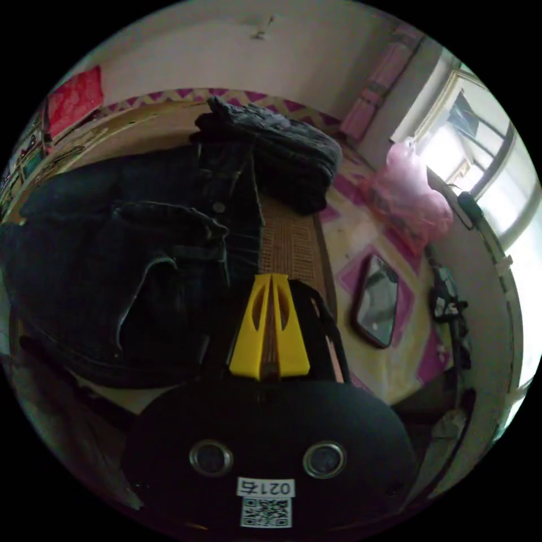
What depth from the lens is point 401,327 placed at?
294 mm

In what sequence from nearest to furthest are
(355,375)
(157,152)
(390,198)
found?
(355,375) < (157,152) < (390,198)

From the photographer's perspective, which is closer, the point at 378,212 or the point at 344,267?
the point at 344,267

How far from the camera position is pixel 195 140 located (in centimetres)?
32.6

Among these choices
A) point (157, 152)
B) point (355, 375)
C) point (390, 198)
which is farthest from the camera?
point (390, 198)

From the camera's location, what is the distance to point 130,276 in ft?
0.489

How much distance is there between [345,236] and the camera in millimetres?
374

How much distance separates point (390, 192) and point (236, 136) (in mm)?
590

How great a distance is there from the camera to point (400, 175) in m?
0.446

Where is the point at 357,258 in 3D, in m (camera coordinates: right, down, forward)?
(0.200, -0.042, 0.348)

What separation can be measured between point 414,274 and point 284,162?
52.4cm

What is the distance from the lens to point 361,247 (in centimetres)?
37.5

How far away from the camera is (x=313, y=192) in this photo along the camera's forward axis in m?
0.316

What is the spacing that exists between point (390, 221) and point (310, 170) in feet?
1.366

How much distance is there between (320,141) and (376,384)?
61.9 cm

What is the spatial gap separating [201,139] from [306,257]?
42.7 centimetres

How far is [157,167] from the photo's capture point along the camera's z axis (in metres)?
0.262

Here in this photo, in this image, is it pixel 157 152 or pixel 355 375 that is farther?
pixel 157 152

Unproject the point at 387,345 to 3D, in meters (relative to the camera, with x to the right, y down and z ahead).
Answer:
(0.217, 0.133, 0.243)

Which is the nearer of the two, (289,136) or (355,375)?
(355,375)

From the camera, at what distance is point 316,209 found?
13.21 inches

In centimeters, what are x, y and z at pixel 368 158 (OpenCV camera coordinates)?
(86.4, -106.5, 106.9)

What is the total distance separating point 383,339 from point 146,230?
435mm
